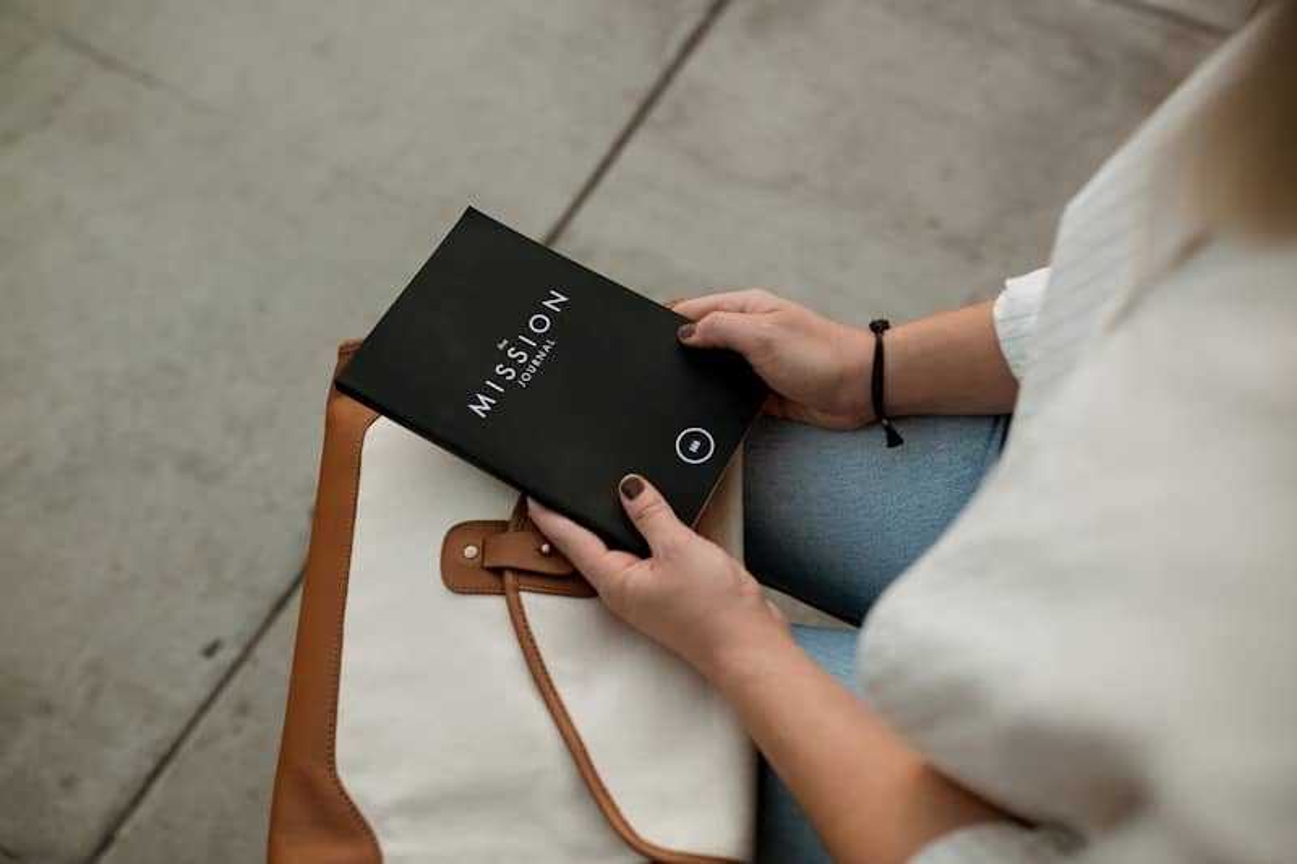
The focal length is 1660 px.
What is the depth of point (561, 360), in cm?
94.7
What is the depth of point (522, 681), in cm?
87.5
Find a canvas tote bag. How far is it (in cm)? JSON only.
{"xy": [483, 683], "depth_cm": 87.3}
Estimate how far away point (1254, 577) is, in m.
0.652
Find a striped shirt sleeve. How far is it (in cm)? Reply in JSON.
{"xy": [1018, 316], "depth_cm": 93.8}
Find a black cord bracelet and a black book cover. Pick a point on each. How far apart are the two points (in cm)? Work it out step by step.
Black cord bracelet: at (877, 384), depth ~ 98.6 cm
Black book cover: at (555, 380), depth ~ 94.0 cm
Gap in the image plane ~ 18.9 cm
Depth gap = 98.6 - 94.0 = 4.6 cm
Distance = sqrt(gap in the image plane**2 + depth gap**2) = sqrt(18.9**2 + 4.6**2) = 19.5 cm
